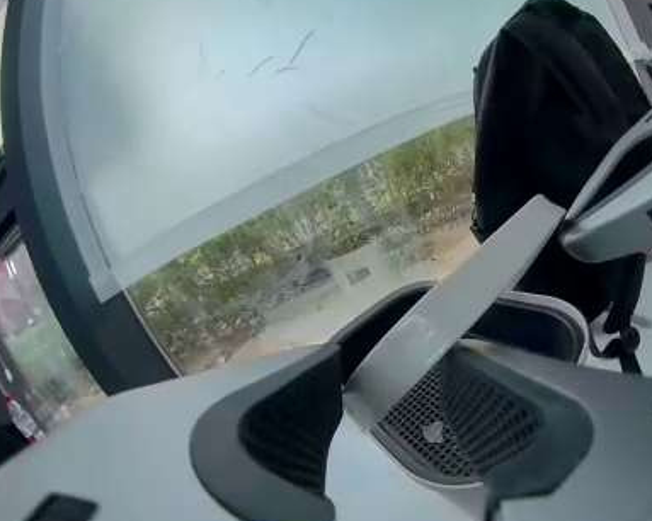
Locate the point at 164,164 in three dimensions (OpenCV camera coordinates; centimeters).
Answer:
(-29.0, -15.5, 41.6)

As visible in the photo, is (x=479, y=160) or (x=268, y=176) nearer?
(x=479, y=160)

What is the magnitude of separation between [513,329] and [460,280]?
175mm

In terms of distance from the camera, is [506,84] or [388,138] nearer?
[506,84]

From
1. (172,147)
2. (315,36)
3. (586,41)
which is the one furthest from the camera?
(172,147)

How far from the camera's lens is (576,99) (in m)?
0.143

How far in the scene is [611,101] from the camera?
0.410 ft

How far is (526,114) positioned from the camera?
0.673 feet

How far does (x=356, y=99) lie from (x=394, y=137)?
9.3 centimetres

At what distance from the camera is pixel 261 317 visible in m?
0.508

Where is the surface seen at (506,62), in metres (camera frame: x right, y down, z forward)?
(0.184, -0.211, 0.178)

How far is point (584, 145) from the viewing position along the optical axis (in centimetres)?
16.3

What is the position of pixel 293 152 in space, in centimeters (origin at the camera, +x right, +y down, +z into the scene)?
(-5.9, -17.7, 41.0)

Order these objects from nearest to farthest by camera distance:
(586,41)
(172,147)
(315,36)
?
1. (586,41)
2. (315,36)
3. (172,147)

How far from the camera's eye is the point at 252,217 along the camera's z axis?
1.451 ft

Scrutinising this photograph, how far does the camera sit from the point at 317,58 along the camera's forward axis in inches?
14.42

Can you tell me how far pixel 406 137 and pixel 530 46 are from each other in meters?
0.259

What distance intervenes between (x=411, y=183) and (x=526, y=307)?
0.322m

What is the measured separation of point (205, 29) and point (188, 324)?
54.7cm

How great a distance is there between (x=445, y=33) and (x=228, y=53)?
0.411 metres

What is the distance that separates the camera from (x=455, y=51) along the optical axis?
0.353 meters

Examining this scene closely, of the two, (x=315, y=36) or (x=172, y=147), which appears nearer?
(x=315, y=36)

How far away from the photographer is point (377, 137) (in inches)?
15.86
